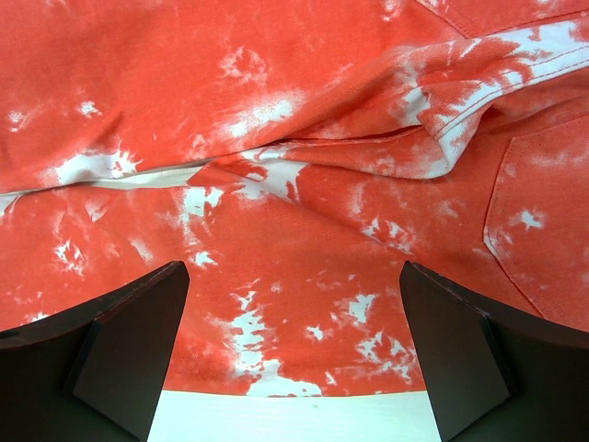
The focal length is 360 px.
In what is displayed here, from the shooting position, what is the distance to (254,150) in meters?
0.254

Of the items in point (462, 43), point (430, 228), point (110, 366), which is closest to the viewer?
point (110, 366)

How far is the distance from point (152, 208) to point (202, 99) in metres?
0.091

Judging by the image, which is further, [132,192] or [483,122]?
[132,192]

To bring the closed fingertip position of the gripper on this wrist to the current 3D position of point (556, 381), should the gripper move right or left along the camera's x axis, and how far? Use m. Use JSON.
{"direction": "right", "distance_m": 0.044}

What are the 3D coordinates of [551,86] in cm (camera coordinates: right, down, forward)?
(15.1, -7.7, 20.7)

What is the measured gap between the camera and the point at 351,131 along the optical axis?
9.31 inches

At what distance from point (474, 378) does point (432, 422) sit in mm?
200

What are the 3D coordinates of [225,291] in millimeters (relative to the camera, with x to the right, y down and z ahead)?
(-47, 52, 262)

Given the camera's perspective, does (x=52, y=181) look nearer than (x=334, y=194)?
No

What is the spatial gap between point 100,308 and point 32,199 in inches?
11.01

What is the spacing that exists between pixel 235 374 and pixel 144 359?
18.9 centimetres

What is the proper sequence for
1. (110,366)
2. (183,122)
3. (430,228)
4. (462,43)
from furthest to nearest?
(183,122)
(430,228)
(462,43)
(110,366)

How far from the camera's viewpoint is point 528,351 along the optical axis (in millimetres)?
66

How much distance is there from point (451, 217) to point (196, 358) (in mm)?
216

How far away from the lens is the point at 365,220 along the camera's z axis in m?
0.248

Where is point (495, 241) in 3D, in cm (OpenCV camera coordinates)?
(13.1, 1.4, 23.0)

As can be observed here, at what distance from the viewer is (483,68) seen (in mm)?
208

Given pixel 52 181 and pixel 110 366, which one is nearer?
pixel 110 366

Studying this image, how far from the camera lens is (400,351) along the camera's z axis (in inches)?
9.75

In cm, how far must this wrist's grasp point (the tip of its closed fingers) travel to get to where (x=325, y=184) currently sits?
11.3

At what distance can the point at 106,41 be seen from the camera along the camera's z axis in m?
0.273

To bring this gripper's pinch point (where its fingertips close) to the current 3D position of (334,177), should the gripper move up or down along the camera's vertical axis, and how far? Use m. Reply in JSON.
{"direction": "up", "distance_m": 0.050}

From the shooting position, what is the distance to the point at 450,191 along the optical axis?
0.233m

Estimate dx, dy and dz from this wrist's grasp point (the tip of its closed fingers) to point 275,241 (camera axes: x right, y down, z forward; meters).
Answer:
(-0.011, -0.005, 0.108)

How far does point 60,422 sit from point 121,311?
0.027 m

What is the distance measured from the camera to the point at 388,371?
0.823ft
